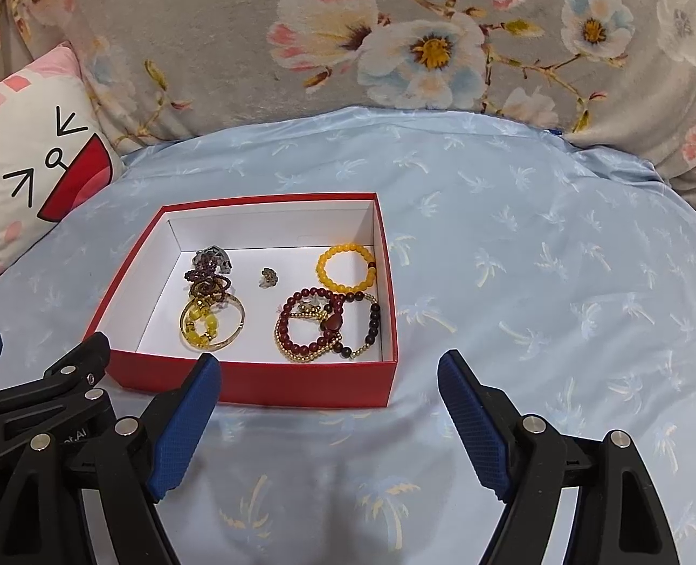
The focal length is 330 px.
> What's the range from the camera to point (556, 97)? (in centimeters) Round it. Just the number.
47
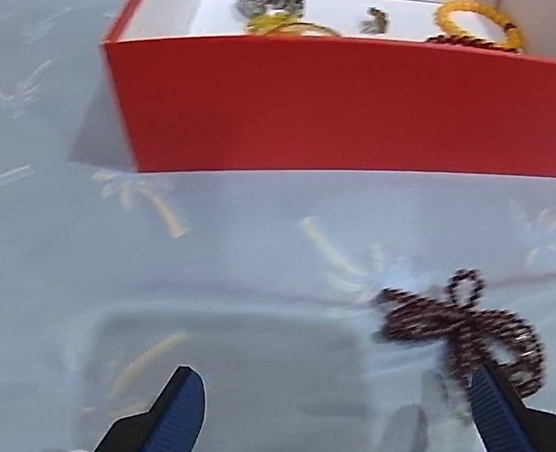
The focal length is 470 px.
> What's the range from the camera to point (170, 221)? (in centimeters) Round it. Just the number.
19
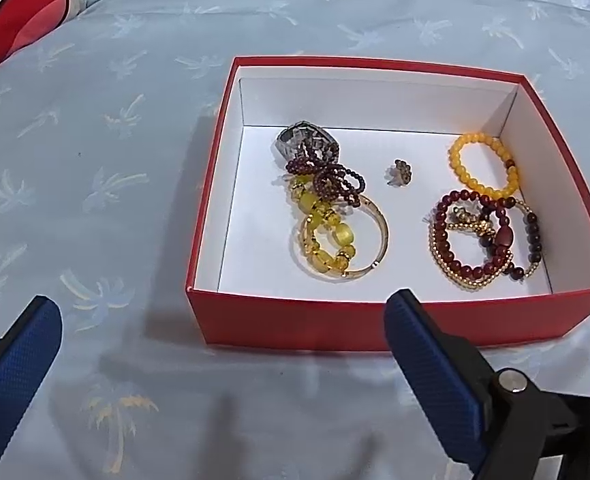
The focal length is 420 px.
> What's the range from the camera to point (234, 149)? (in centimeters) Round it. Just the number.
29
